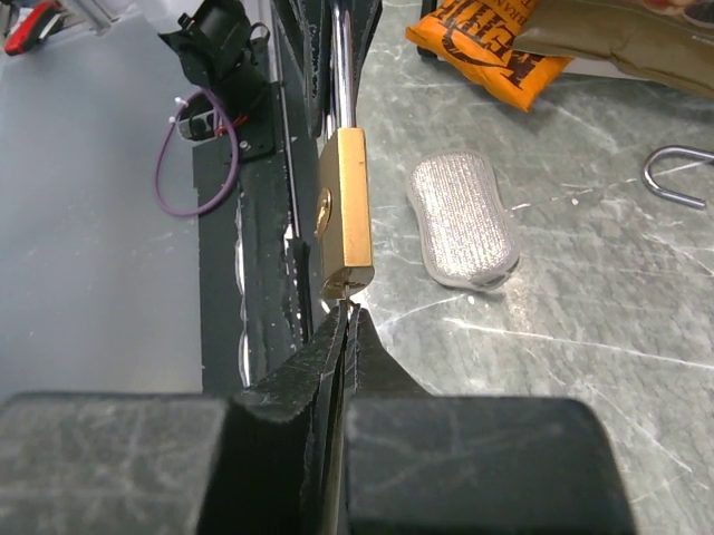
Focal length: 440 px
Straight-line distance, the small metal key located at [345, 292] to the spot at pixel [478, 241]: 0.302 metres.
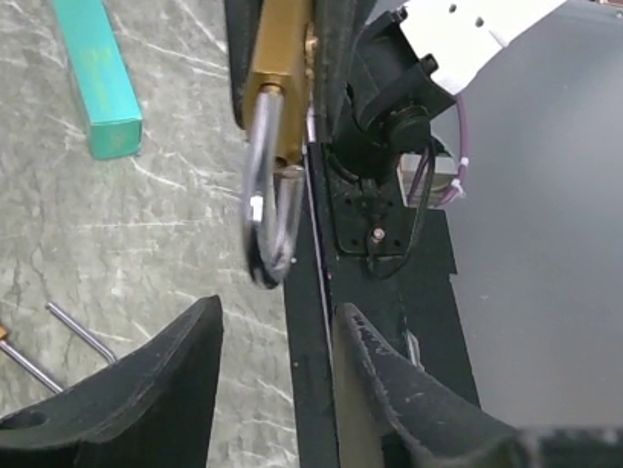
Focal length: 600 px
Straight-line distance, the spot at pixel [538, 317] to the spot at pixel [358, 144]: 0.227 metres.
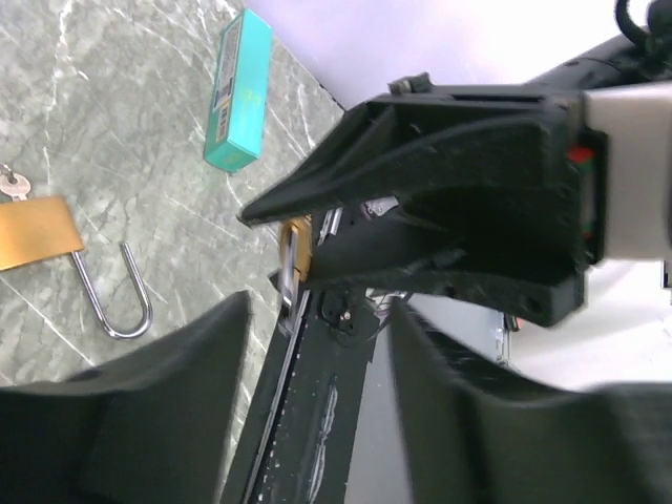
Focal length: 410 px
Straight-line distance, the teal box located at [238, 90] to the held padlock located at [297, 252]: 0.320 metres.
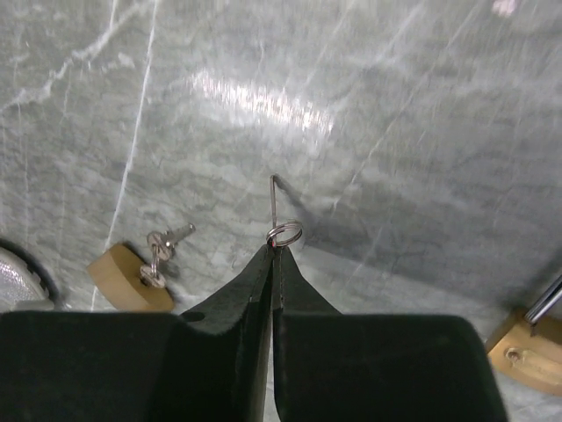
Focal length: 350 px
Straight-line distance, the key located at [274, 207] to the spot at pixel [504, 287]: 0.095 metres.
